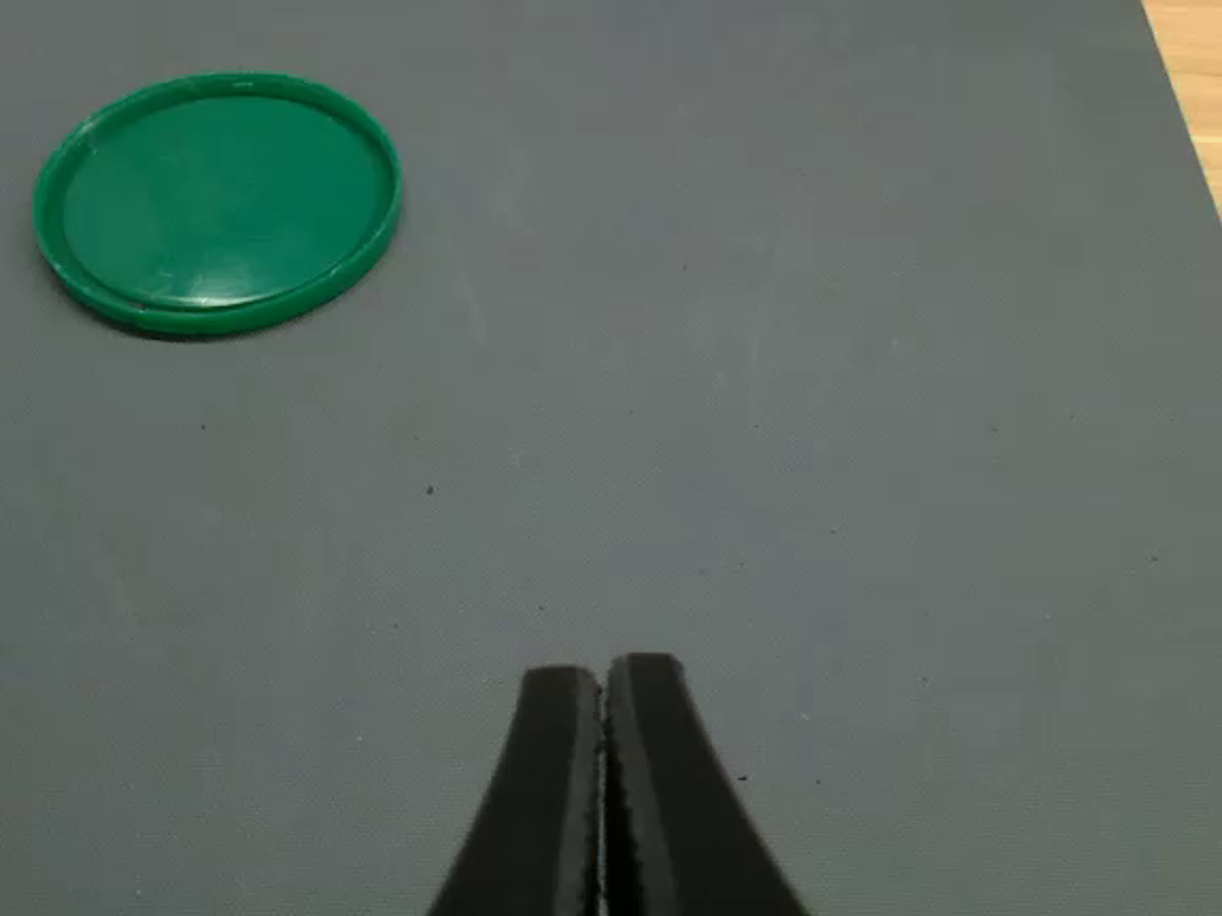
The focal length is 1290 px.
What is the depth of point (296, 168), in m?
0.33
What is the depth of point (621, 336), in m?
0.30
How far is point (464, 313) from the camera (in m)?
0.30
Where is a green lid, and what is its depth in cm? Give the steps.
Pixel: (213, 205)
Edges: (35, 202), (398, 202)
Size in pixels = 398 - 35 = 363 px
True size ≈ 8.6 cm
Distance = focal length × true size / size in pixels = 1290 × 8.6 / 363 = 30.6 cm
